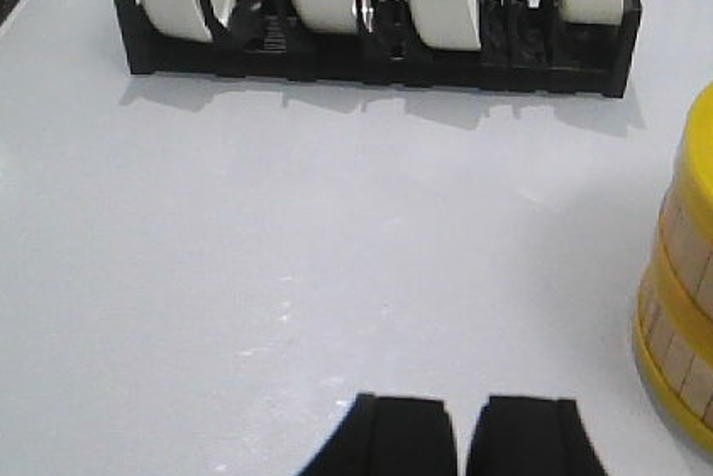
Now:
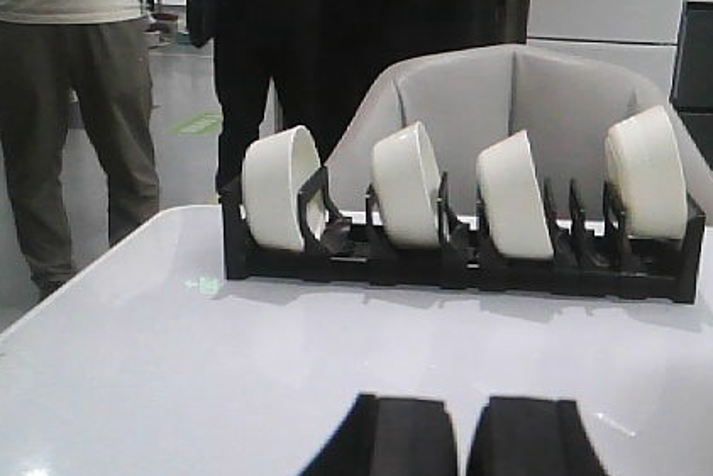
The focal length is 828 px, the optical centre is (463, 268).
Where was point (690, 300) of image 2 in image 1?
[619, 94]
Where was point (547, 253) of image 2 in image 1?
[475, 44]
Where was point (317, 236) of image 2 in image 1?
[225, 22]
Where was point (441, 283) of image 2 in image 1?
[363, 78]
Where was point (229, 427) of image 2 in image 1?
[154, 281]
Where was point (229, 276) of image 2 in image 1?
[134, 71]
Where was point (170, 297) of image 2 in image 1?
[73, 101]
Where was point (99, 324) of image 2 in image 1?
[1, 143]
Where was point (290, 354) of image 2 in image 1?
[209, 181]
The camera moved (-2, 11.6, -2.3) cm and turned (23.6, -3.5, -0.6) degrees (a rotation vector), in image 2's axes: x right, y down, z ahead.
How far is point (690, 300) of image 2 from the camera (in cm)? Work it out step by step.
Match in image 1: (619, 94)
Lens distortion: small
Without the rotation = (619, 94) rotated by (-23.6, 3.5, 0.6) degrees = (673, 442)
Shift in y = 442 - 300 = 142 px
Pixels from centre = 442 - 268 = 174 px
Depth = (focal length * move down - pixels from centre * move ahead) / shift = (828 * 11.6 - 174 * (-2.3)) / 142 = (9604.8 - (-400.2)) / 142 = 10005 / 142 = 70.5 cm
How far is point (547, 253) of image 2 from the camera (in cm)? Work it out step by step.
Match in image 1: (475, 44)
Lens distortion: small
Without the rotation = (475, 44) rotated by (-23.6, 3.5, 0.6) degrees = (526, 392)
Shift in y = 392 - 253 = 139 px
Pixels from centre = 392 - 268 = 124 px
Depth = (focal length * move down - pixels from centre * move ahead) / shift = (828 * 11.6 - 124 * (-2.3)) / 139 = (9604.8 - (-285.2)) / 139 = 9890 / 139 = 71.2 cm
